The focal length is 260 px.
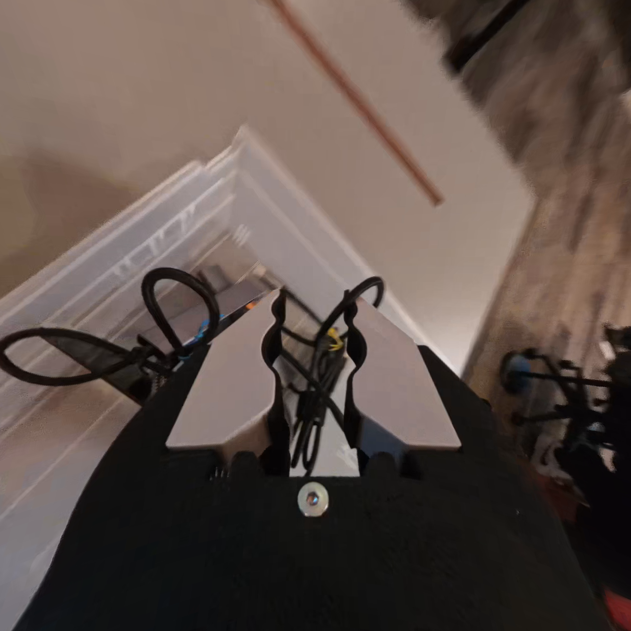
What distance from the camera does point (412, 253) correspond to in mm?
331

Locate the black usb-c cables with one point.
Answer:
[319,386]

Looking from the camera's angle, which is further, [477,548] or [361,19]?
[361,19]

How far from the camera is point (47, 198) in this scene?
190mm

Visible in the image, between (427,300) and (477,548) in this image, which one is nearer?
(477,548)

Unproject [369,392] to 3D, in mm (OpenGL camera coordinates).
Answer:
(16, -22, -76)

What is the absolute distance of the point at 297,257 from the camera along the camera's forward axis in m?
0.21

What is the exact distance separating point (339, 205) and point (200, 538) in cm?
29.6

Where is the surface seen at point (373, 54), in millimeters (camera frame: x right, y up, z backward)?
(70, 314, -319)

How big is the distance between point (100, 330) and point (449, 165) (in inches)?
17.31

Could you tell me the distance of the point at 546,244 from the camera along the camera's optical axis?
5.788 ft

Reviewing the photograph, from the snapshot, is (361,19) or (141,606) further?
(361,19)

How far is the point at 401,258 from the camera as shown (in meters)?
0.32

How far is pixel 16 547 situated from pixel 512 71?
2.73m

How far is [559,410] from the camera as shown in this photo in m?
1.51

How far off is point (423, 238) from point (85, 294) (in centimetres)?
33.9

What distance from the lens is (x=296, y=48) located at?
10.91 inches

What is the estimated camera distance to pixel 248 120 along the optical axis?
0.829 feet
